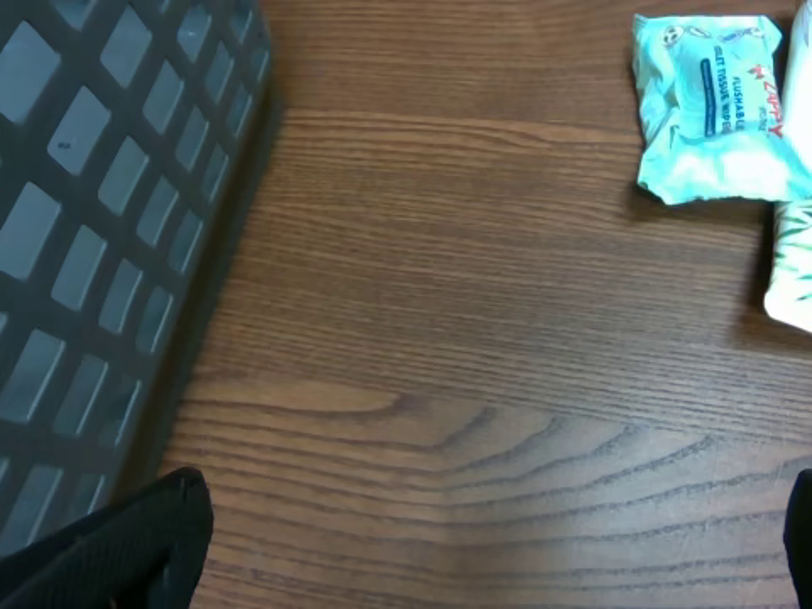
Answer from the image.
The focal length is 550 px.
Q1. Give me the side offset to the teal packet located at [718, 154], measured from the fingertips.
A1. 0.10m to the right

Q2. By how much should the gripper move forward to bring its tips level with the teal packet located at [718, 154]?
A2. 0.18m

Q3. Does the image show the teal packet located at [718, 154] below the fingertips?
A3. no

